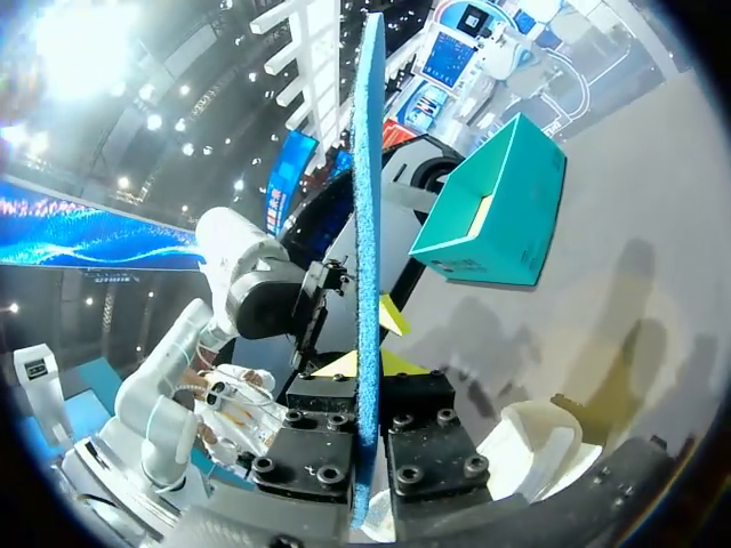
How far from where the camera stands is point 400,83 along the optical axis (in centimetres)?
603.7

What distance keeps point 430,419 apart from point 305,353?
0.702ft

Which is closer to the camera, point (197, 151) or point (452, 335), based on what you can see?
point (452, 335)

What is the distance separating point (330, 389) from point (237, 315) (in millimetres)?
156

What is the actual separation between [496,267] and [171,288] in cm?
696.8

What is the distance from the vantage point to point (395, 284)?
2.703 metres

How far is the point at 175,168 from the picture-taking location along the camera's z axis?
3.678m

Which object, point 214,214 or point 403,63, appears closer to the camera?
point 214,214

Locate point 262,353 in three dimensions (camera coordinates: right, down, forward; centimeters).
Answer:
(-121.1, 100.5, 238.1)

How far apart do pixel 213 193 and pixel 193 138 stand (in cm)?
159.4

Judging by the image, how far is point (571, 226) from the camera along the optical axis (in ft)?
0.942

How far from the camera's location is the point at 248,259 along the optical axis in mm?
273

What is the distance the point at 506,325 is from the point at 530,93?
5.477 m

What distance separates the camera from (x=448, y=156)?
275.0 cm

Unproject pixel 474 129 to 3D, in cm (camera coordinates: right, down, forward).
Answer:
(250.1, -322.4, 482.2)

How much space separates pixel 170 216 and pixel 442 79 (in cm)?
792.8

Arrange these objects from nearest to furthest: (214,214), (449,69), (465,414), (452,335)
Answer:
(465,414) → (214,214) → (452,335) → (449,69)

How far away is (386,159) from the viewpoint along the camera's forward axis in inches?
104.73

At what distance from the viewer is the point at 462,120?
201.53 inches

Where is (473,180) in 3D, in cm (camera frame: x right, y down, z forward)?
(30.4, -24.4, 64.5)

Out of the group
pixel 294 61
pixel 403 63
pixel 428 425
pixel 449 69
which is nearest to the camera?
pixel 428 425

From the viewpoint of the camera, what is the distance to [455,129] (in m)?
5.302

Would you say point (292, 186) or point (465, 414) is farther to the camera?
point (292, 186)
